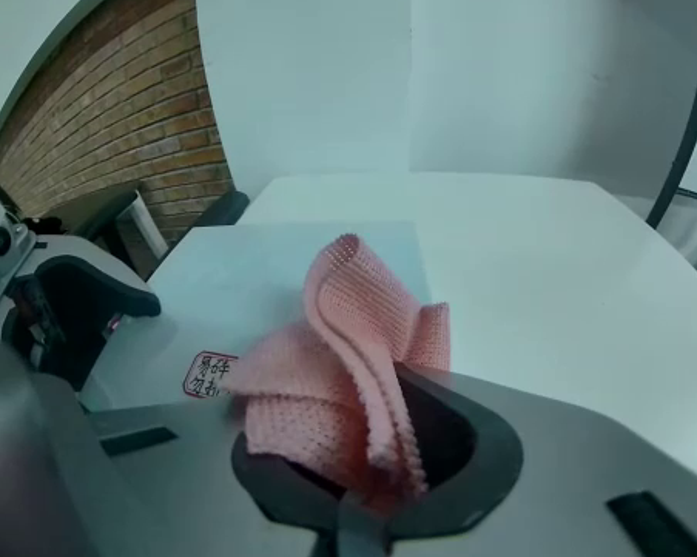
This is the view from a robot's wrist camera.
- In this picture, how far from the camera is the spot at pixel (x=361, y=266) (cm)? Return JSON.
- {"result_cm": 10.1}
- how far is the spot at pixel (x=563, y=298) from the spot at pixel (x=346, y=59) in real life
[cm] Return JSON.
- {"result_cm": 48.8}
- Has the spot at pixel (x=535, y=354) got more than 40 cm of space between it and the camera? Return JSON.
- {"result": false}
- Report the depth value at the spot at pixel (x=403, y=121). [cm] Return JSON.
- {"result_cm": 36.9}
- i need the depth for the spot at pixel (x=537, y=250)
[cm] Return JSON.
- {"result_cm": 23.4}
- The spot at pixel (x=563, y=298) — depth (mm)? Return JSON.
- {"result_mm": 181}
